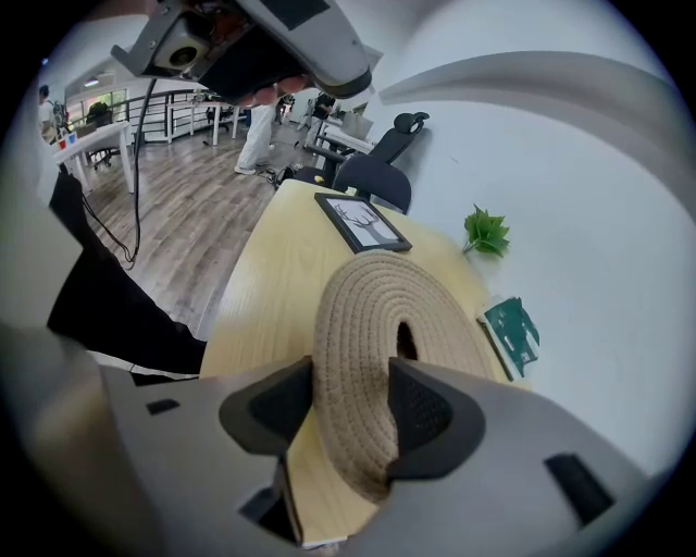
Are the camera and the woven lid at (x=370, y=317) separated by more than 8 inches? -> No.
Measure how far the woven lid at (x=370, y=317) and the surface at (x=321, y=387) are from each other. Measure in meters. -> Roughly 0.058 meters.
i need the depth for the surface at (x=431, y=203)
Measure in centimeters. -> Roughly 74.4 centimeters.
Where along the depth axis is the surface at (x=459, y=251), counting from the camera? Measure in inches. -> Roughly 20.7 inches.
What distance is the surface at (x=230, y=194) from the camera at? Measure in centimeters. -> Roughly 130.2 centimeters.
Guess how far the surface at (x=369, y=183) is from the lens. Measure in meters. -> Roughly 0.798 meters.
